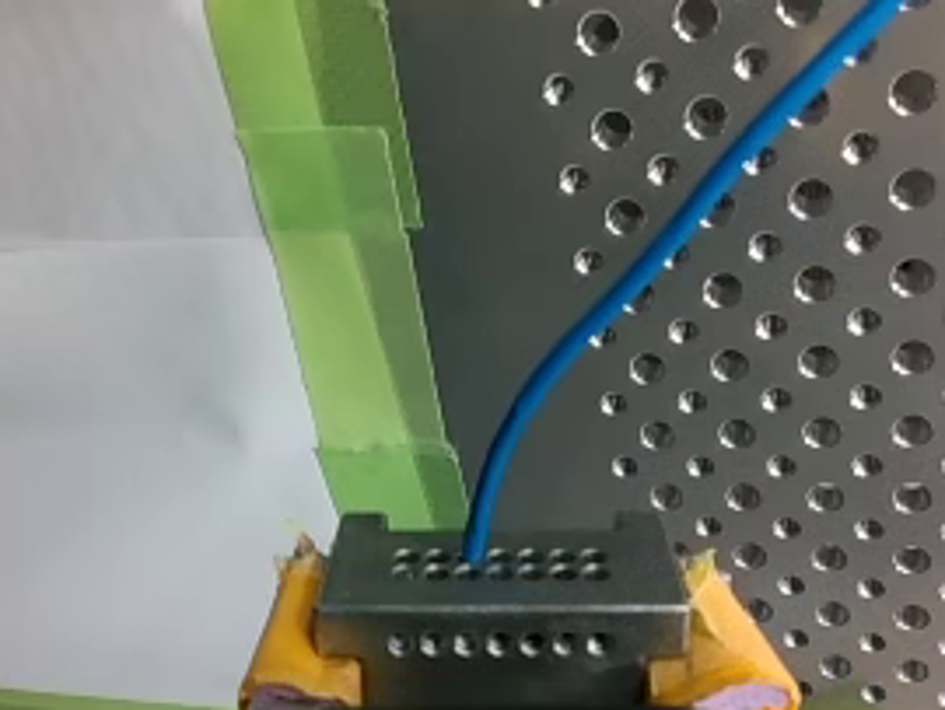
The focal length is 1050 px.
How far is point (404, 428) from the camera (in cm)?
29.9
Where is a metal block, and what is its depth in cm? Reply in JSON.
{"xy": [540, 627], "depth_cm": 11.9}
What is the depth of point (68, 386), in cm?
33.1
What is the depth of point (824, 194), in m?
0.229
